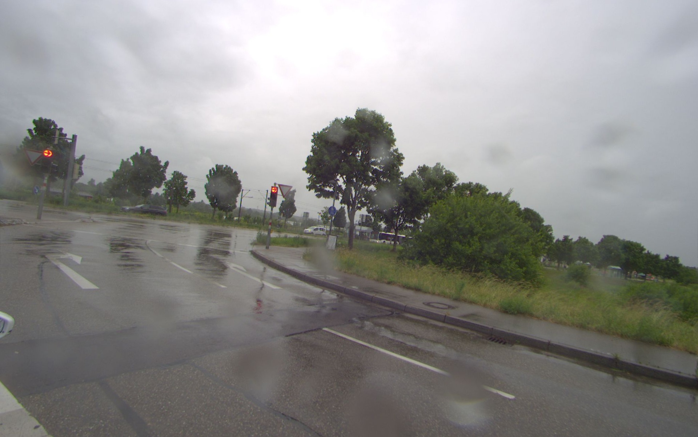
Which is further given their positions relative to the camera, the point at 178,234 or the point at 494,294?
the point at 178,234

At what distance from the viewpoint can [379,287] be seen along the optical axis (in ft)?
34.7

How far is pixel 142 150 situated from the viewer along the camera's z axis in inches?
1994

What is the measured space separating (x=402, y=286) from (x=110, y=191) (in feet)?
218

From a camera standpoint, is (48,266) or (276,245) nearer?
(48,266)

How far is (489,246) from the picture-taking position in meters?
19.6

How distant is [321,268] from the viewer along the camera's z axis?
44.3ft

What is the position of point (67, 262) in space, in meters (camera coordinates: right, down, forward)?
(-6.32, 0.74, 8.01)

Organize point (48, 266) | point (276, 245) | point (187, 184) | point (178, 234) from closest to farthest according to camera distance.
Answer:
1. point (48, 266)
2. point (178, 234)
3. point (276, 245)
4. point (187, 184)

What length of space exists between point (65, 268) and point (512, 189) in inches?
877

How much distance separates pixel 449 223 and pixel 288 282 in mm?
12201

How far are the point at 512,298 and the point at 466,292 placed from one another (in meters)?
1.30

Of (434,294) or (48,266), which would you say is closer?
(48,266)

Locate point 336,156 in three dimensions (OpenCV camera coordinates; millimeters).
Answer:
(-934, -4620, 23940)

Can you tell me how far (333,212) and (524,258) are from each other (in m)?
11.3

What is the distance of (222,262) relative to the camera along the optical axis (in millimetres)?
12159

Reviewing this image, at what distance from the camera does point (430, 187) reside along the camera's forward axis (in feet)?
123

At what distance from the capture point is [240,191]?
5894cm

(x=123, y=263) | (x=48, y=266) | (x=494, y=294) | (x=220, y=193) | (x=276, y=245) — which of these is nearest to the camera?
(x=48, y=266)

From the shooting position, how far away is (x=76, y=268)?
7.48 meters

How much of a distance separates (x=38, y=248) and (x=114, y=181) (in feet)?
204

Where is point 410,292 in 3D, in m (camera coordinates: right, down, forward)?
(1.77, 1.81, 10.47)

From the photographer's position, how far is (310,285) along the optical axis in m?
10.2
